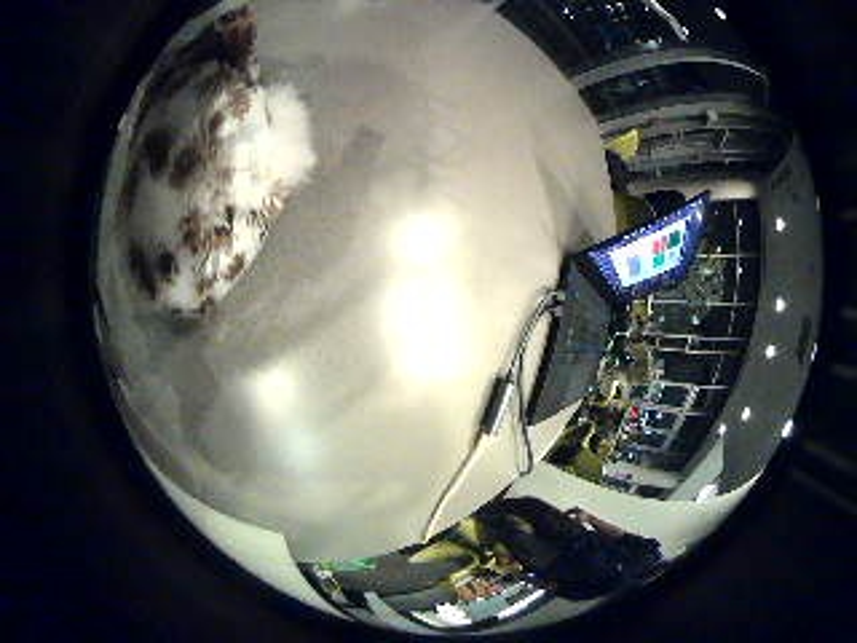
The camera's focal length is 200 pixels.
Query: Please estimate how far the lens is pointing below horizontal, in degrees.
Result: 58°
